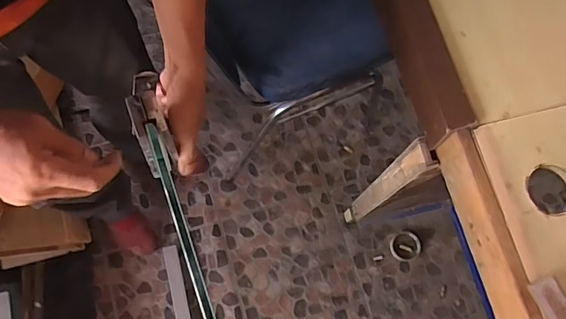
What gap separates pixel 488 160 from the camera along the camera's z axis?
577 mm

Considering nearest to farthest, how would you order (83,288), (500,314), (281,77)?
(500,314) < (281,77) < (83,288)

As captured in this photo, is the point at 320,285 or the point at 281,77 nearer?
the point at 281,77

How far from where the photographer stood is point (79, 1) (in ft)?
2.05

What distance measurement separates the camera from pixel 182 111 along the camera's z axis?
541mm

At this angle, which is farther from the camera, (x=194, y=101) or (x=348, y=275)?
(x=348, y=275)

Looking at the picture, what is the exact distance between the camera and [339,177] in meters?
1.37

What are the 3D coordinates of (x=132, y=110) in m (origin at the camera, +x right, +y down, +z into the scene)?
(-0.162, -0.052, 0.480)

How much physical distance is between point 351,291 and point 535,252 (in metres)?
0.76

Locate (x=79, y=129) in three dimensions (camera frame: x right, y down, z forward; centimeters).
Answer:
(-62.9, -9.2, 137.0)

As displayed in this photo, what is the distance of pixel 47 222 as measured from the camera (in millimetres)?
1111

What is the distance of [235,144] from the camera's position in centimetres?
139.5

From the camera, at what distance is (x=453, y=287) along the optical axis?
4.228 ft

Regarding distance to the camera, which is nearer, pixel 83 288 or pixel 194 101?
pixel 194 101

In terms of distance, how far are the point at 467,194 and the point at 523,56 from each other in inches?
8.67

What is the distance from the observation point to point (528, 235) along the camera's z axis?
0.56 m

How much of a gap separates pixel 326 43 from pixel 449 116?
1.356ft

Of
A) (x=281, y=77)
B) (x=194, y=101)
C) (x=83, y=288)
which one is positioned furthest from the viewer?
(x=83, y=288)

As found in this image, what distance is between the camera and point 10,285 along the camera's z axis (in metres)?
1.10

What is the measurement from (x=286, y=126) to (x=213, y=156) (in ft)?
0.80

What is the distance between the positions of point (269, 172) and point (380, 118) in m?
0.41

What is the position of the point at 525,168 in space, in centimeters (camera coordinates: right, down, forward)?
(31.4, 1.1, 57.5)

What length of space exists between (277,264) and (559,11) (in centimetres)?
90.9
